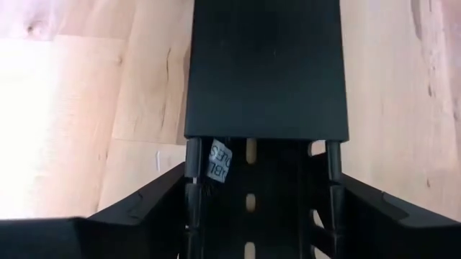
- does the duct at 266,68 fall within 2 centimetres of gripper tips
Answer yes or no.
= no
